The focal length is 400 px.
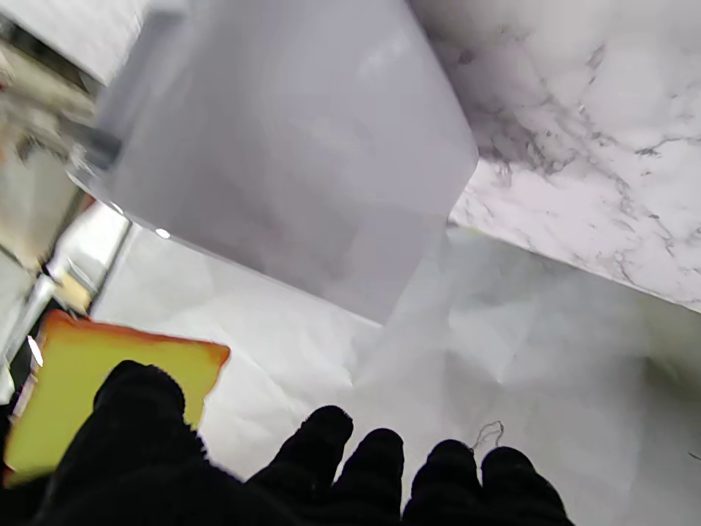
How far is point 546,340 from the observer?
0.758 meters

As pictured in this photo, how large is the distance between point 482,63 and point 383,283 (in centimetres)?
14.4

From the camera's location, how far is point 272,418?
897mm

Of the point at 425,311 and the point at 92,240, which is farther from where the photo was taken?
the point at 92,240

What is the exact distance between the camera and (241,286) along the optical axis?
92.4 centimetres

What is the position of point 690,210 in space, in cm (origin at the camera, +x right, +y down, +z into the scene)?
(22.8, -3.5, 27.0)

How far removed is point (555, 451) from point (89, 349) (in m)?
0.721

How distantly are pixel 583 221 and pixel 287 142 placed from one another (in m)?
0.303

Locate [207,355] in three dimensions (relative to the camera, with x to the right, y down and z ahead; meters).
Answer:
(-0.096, 0.062, 0.265)

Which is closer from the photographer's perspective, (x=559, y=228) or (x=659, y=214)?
(x=659, y=214)

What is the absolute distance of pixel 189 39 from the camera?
0.168m

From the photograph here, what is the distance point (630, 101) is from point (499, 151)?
0.383 ft

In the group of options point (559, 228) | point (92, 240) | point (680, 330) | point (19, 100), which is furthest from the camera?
point (19, 100)

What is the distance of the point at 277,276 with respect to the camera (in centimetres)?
20.2

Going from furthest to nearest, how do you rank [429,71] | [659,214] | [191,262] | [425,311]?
[191,262]
[425,311]
[659,214]
[429,71]

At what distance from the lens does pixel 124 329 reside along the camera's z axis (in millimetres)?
239

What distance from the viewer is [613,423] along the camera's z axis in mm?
658

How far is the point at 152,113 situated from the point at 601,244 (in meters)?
0.399

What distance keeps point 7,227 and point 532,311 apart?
1.919m

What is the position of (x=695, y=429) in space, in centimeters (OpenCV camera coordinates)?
(54.2, 26.1, 61.6)

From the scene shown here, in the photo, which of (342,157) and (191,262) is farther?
(191,262)

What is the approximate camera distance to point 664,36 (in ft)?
0.546

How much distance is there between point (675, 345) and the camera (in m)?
0.670
